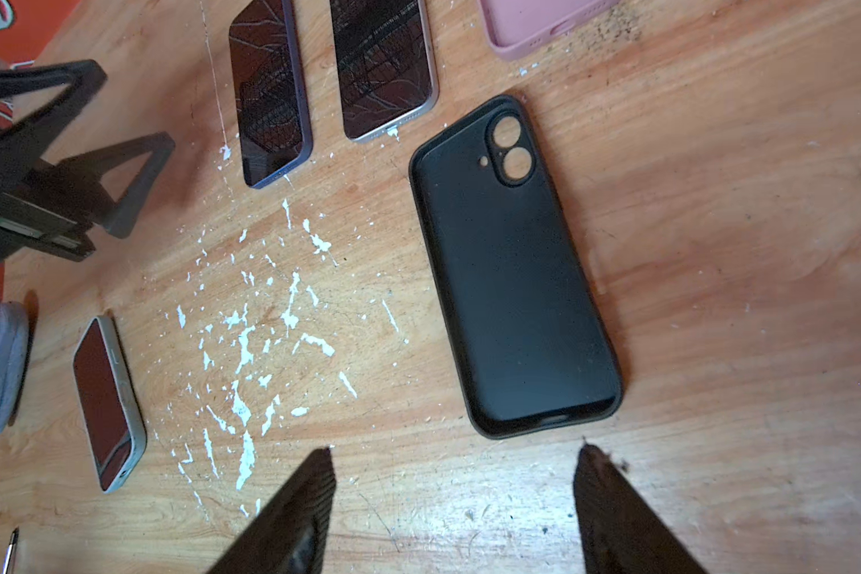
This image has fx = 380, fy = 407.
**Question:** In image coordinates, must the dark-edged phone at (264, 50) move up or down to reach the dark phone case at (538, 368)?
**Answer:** Down

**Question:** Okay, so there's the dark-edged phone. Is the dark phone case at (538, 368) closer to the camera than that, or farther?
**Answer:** Closer

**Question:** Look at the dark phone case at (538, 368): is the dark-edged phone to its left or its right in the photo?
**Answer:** Left

